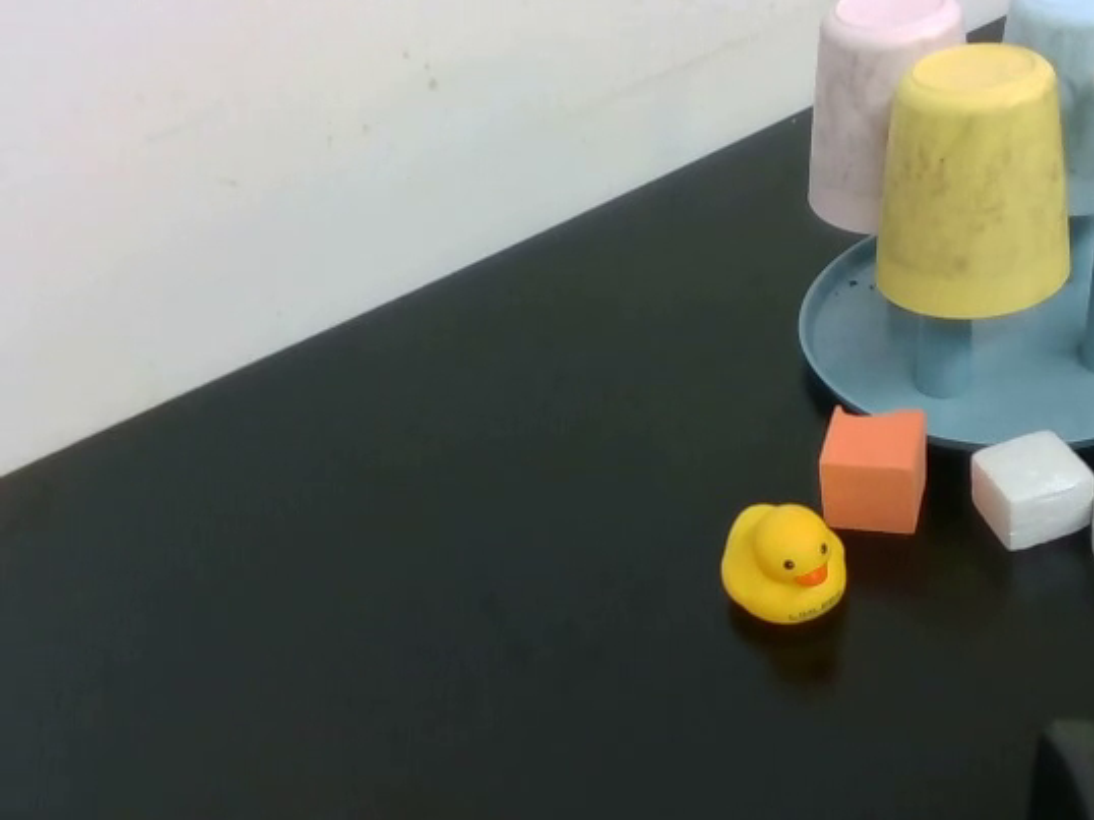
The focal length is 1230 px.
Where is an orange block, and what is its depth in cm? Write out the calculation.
Location: (875, 456)
Endpoints: (869, 530), (875, 416)
Apparent span = √((875 - 869)² + (530 - 416)²) = 114 px
Real span ≈ 4.5 cm
Depth = focal length · real span / apparent span = 1230 · 4.5 / 114 = 48.6 cm
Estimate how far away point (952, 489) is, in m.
0.501
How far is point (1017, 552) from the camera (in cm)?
47.1
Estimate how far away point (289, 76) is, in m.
0.587
